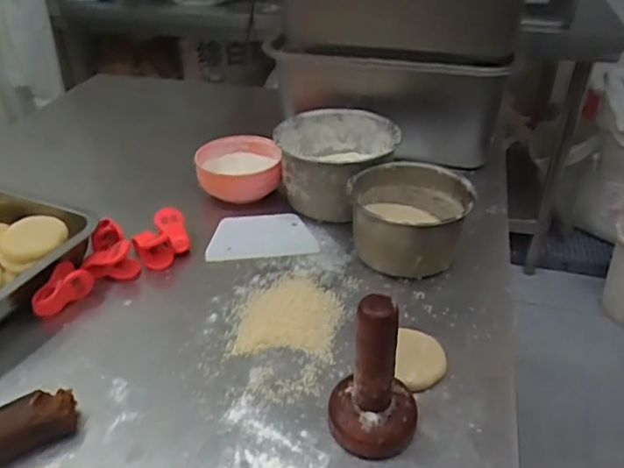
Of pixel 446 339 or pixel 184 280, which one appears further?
pixel 184 280

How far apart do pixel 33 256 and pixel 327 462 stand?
35.4cm

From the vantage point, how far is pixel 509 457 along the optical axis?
42.8 centimetres

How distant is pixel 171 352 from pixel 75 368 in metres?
0.085

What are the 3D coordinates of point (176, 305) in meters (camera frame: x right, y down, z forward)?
(-0.135, 0.071, 0.563)

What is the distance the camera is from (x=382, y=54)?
730mm

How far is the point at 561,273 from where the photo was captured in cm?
190.2

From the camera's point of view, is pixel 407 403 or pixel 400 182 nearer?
pixel 407 403

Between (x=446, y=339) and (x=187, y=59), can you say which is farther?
(x=187, y=59)

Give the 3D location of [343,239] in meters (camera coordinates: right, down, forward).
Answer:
(0.037, 0.007, 0.664)

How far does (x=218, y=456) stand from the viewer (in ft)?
1.401

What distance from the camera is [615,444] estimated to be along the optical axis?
1475mm

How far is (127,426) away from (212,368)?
0.277 ft

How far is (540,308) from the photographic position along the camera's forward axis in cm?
177.8

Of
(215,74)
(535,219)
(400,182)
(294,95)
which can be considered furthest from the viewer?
(215,74)

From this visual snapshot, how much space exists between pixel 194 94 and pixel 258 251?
0.475 m

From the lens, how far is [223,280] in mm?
595

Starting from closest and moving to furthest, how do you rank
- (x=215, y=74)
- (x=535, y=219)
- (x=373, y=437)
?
(x=373, y=437)
(x=535, y=219)
(x=215, y=74)

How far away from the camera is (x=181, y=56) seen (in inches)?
75.41

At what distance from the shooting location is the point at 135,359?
1.644 feet

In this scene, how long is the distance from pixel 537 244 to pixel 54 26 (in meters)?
1.660

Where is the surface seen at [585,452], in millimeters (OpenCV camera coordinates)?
(709, 568, 1468)

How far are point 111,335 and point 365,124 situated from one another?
415 mm
